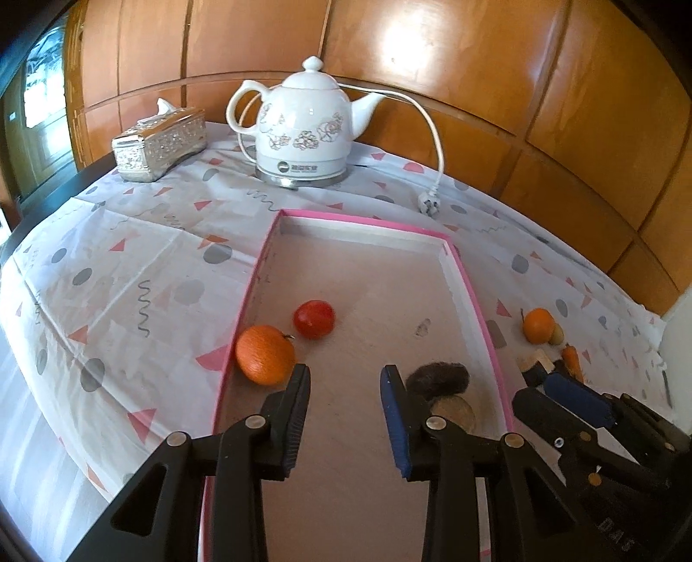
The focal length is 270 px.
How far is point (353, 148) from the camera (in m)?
0.427
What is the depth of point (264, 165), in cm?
34.4
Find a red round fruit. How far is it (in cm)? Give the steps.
Position in the image: (313, 319)
Opposite edges: (296, 328), (333, 310)
Span in the image = √((333 - 296)² + (328 - 310)²) = 41 px
Actual span ≈ 3.0 cm
Distance = focal length · actual span / span in the image = 270 · 3.0 / 41 = 19.8 cm
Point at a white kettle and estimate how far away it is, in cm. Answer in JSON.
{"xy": [303, 131], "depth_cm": 29.1}
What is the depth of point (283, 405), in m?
0.087
